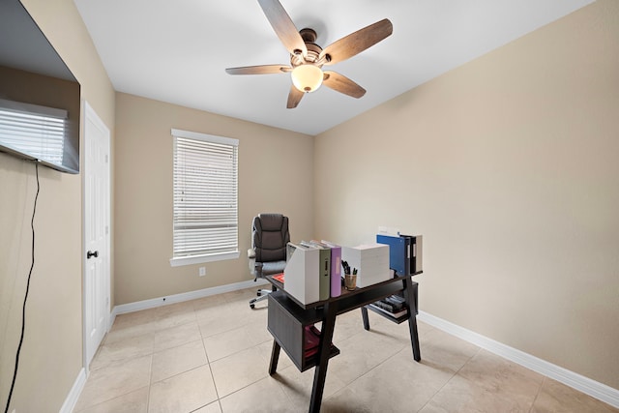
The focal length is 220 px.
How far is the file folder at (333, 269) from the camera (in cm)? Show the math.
Edge pixels: (329, 242), (339, 296)
Physical size ≈ 31.9 cm
Size in pixels = √((339 - 329)² + (296 - 242)²) = 55 px
Depth = focal length × physical size / size in pixels = 220 × 31.9 / 55 = 127.6 cm
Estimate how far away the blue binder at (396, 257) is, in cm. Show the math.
Edge pixels: (399, 235), (399, 276)
Physical size ≈ 31.8 cm
Size in pixels = 276 - 235 = 41 px
Depth = focal length × physical size / size in pixels = 220 × 31.8 / 41 = 170.6 cm
